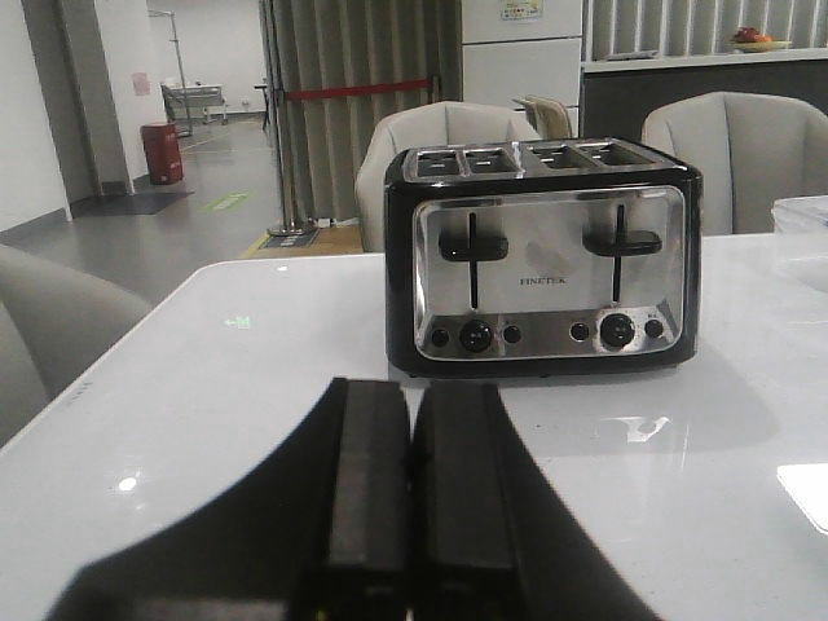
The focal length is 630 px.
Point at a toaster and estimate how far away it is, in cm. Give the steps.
Location: (541, 258)
Opposite edges: (386, 260), (699, 255)
Apparent span = √((699 - 386)² + (260 - 255)²) = 313 px
Actual span ≈ 24.9 cm
Depth = focal length · actual span / apparent span = 630 · 24.9 / 313 = 50.1 cm
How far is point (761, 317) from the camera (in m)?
0.652
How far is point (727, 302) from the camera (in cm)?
69.8
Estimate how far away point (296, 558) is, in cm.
6.6
